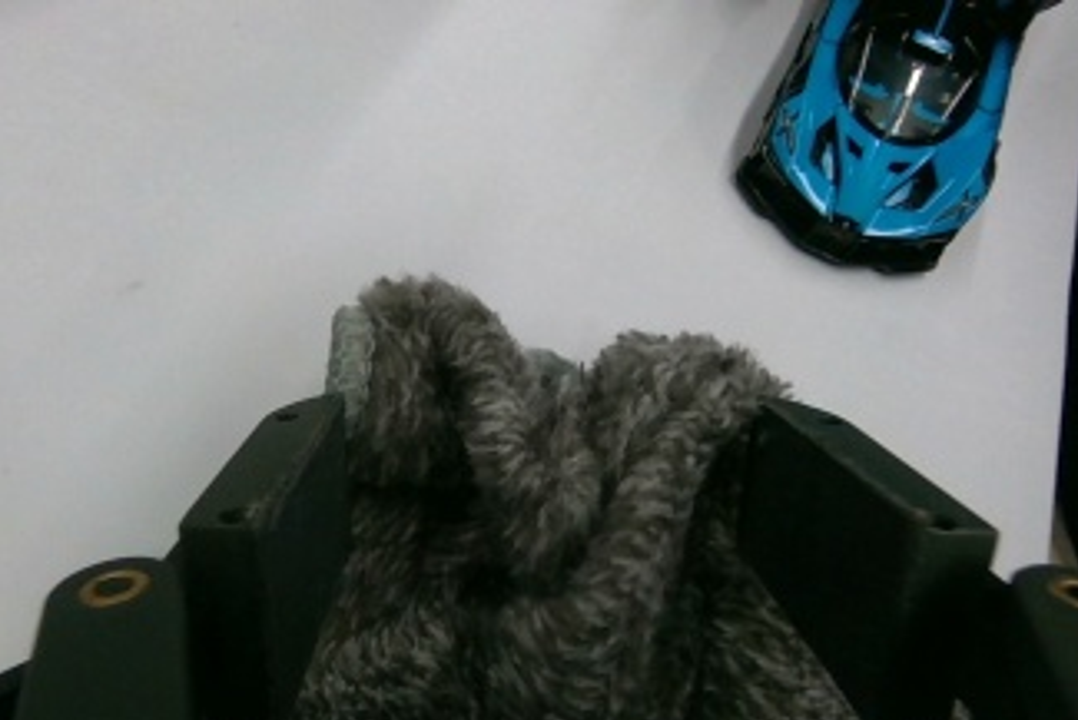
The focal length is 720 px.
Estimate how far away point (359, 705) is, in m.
0.107
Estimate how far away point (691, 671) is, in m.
0.107
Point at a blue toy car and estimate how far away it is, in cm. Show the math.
Pixel: (867, 167)
Edges: (781, 90), (995, 148)
Span in the image = sqrt((995 - 781)**2 + (148 - 90)**2) = 222 px
Physical span ~ 6.6 cm
Distance = focal length * physical span / span in the image = 720 * 6.6 / 222 = 21.4 cm
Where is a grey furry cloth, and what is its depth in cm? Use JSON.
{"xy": [565, 655], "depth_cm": 9.8}
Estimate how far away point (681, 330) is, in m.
0.209
